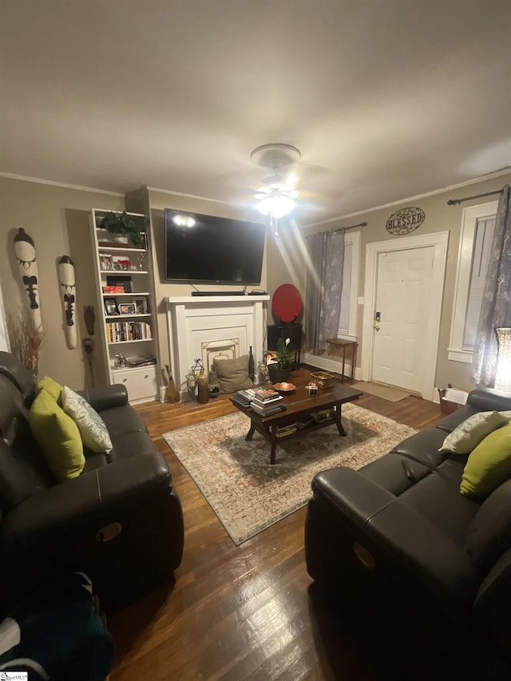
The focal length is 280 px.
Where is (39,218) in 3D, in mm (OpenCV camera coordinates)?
(-2269, -1284, 2982)

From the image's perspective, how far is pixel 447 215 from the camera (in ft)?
10.5

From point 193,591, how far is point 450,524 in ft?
3.95

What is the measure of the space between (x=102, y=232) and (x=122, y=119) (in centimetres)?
161

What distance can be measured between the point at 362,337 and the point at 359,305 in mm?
484

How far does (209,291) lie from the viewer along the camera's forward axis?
12.3 ft

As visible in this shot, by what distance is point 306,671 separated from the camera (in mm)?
1062

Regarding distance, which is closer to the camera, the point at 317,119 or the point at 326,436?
the point at 317,119

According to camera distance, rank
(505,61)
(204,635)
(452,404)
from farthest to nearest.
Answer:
(452,404) > (505,61) > (204,635)

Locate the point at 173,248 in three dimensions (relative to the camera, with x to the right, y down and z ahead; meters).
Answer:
(-0.95, -1.07, 3.30)

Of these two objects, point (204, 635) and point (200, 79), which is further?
point (200, 79)

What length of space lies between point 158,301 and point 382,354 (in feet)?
10.3

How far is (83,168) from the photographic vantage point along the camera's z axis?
2648 millimetres

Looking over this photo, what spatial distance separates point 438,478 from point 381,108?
7.27ft

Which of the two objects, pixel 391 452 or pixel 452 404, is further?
pixel 452 404

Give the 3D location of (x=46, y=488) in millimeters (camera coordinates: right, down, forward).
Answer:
(-950, 676, 1292)

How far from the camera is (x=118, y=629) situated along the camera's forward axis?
1.19 meters

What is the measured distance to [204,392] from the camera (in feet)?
11.3

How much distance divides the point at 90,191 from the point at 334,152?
267cm

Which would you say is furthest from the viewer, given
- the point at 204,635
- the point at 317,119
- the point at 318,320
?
the point at 318,320

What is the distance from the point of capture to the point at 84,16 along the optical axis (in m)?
1.19

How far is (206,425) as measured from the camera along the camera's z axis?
2895 mm

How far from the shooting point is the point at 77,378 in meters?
3.40
